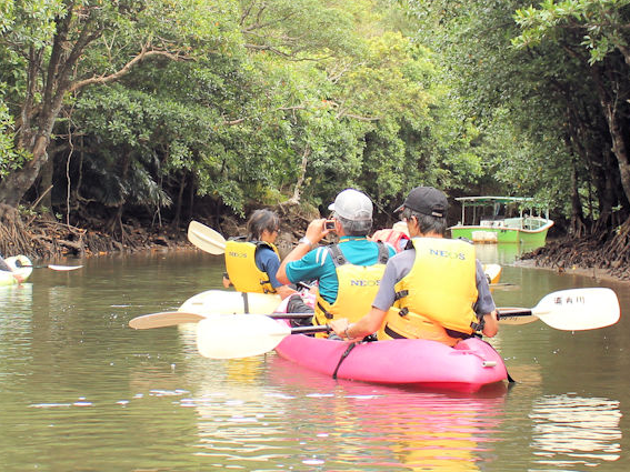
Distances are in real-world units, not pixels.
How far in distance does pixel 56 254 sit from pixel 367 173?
16.3 meters

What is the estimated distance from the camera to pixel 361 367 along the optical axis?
7183 millimetres

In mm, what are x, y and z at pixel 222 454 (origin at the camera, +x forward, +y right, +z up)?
(5146, -398, -933)

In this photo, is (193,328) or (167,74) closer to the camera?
(193,328)

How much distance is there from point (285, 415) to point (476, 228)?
29050 mm

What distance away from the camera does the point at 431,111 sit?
38.7m

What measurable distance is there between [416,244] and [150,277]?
10.9m

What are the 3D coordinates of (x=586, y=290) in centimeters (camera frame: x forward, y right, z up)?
(848, 185, -37)

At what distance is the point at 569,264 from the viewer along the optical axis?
2053 cm

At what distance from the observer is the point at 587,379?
24.8 feet

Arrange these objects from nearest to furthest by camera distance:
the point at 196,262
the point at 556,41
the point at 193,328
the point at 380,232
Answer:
the point at 380,232
the point at 193,328
the point at 556,41
the point at 196,262

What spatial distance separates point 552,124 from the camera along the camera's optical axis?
22.3 meters

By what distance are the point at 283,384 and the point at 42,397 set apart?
5.06 ft

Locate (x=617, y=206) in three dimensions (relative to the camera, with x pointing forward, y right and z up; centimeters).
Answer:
(2227, 543, 56)

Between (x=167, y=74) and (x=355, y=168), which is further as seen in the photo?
(x=355, y=168)

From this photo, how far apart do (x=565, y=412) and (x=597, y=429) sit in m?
0.47

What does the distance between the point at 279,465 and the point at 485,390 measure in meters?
2.20

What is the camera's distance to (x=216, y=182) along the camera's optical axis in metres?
29.1

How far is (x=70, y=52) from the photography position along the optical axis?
22.6 meters

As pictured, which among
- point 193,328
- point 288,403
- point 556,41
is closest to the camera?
point 288,403

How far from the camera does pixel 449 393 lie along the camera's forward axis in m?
6.84

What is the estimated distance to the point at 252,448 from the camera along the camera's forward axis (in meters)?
5.33

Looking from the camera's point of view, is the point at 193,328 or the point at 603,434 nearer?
the point at 603,434
